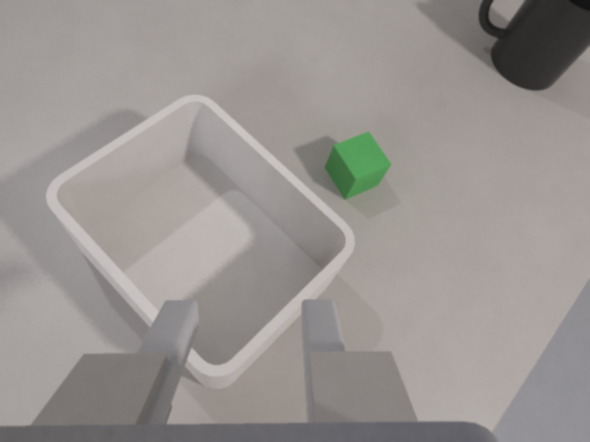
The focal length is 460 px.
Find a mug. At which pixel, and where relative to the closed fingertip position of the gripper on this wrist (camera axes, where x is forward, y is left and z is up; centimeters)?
[538,40], offset (27.7, -24.5, 20.2)

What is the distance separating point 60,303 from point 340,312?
0.656 ft

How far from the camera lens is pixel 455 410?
330 millimetres

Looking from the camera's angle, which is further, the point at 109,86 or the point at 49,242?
the point at 109,86

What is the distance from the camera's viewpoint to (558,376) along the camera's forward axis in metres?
1.016

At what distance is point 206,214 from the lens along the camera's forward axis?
0.362 meters

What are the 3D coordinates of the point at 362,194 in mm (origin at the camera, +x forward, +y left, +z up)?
(395, -58, 23)

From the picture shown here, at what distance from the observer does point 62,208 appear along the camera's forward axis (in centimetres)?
27.4

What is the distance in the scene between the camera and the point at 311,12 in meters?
0.480

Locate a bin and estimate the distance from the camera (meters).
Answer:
(203, 231), 0.355 meters

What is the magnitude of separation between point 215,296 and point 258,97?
7.54 inches

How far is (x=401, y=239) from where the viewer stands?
1.253 feet

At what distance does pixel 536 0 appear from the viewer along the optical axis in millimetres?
421

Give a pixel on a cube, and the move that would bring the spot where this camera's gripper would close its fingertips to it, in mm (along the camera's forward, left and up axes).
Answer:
[357, 165], offset (208, -65, 76)

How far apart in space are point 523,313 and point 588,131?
225 millimetres

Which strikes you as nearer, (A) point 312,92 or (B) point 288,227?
(B) point 288,227

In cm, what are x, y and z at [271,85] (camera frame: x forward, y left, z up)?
(43.1, 2.2, 12.7)

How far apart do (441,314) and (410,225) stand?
0.254 ft

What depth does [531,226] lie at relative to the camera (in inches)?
16.05

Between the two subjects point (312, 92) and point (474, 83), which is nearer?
point (312, 92)
